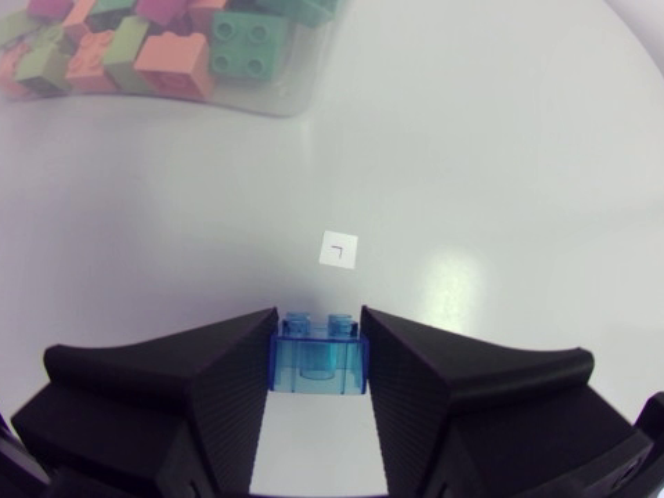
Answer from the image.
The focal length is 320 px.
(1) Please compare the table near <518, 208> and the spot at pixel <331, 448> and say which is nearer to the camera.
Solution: The closer one is the spot at pixel <331, 448>.
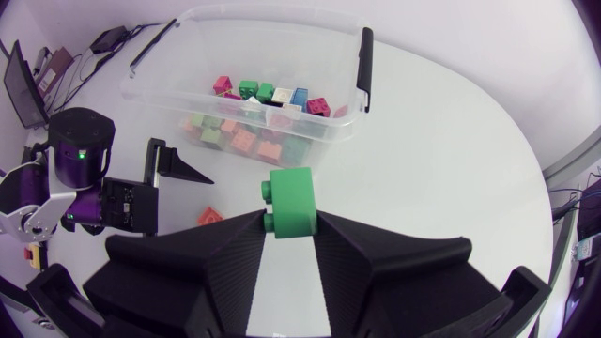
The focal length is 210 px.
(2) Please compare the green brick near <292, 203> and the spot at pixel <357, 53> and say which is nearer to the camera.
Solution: The closer one is the green brick near <292, 203>.
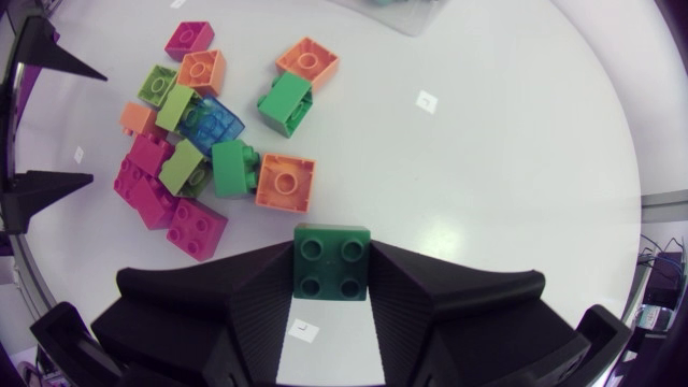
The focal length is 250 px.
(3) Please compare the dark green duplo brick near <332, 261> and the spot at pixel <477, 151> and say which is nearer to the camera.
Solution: The closer one is the dark green duplo brick near <332, 261>.
